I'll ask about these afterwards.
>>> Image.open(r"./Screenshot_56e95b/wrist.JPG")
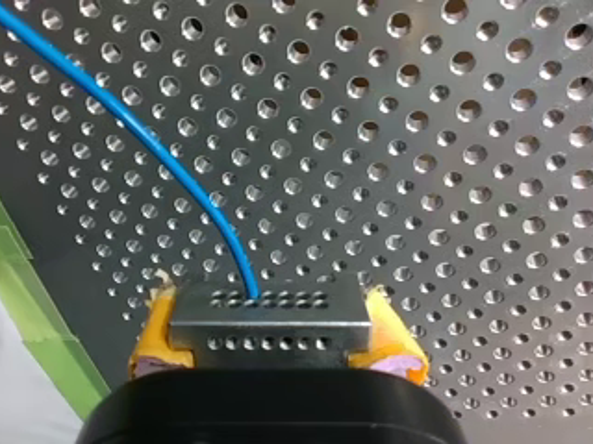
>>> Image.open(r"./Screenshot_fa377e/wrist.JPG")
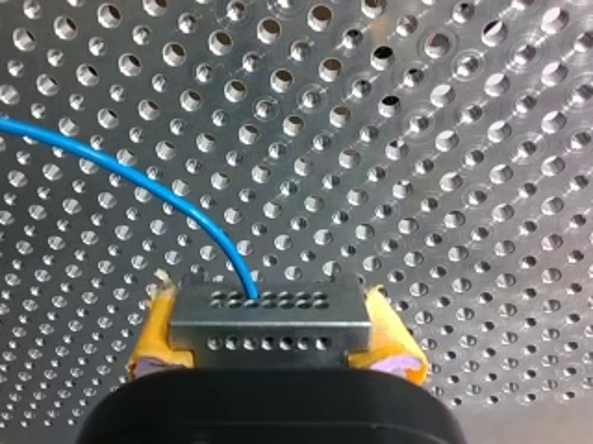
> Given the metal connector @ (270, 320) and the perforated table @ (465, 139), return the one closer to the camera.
The metal connector.
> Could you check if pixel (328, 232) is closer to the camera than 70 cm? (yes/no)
Yes.
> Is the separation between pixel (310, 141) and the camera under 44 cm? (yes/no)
Yes.
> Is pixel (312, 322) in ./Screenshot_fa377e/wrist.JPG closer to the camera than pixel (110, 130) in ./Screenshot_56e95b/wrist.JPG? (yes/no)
Yes.
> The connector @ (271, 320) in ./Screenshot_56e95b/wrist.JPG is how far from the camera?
11.3 cm.
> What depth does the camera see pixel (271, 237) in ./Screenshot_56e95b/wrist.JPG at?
28.5 cm.
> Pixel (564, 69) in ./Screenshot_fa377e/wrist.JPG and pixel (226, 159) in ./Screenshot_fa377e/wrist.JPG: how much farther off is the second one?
3.5 cm.
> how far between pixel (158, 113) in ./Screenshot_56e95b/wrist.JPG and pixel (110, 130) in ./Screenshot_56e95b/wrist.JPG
2.7 cm.
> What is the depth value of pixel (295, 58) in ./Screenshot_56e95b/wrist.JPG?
23.2 cm.
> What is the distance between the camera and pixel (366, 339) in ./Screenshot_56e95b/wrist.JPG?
11.3 cm.
